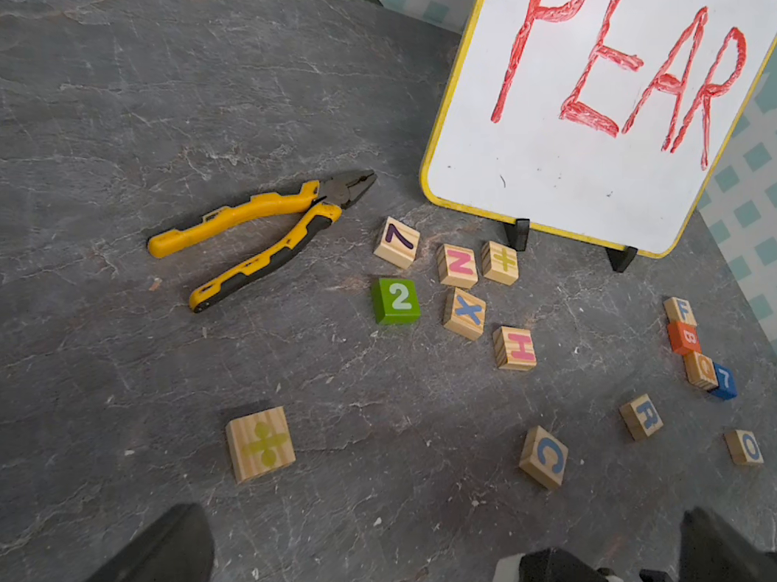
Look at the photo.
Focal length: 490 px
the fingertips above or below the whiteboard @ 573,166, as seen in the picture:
below
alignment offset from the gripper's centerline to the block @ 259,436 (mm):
left: 99, down: 117
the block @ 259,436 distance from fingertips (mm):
205
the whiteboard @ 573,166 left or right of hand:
right
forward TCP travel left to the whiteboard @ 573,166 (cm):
38.8
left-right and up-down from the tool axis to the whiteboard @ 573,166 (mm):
right: 127, down: 51
